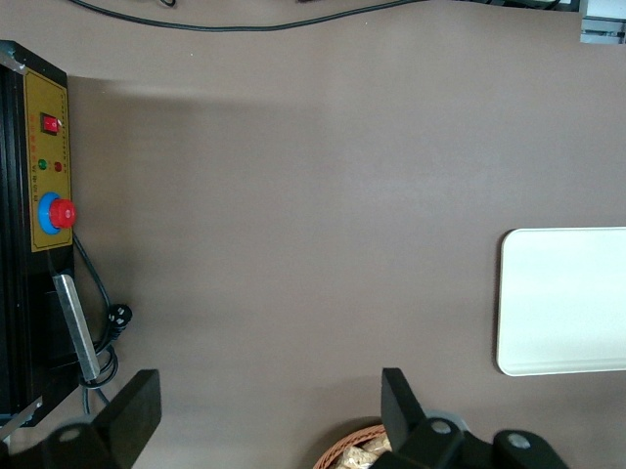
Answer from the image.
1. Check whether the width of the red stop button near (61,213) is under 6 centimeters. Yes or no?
yes
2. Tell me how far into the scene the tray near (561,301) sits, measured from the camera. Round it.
approx. 65 centimeters
